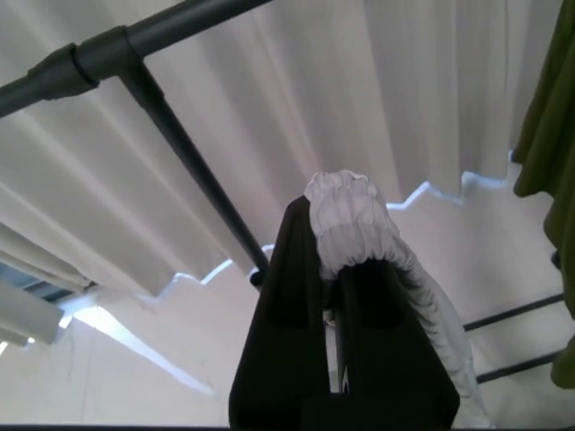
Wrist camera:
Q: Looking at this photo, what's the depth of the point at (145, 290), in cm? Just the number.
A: 153.4
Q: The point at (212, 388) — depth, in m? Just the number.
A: 1.282
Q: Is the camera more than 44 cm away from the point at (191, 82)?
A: Yes.
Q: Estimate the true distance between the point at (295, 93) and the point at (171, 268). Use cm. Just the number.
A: 88.5
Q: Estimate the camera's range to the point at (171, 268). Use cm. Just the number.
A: 155.0
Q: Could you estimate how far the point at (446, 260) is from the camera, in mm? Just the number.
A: 1285
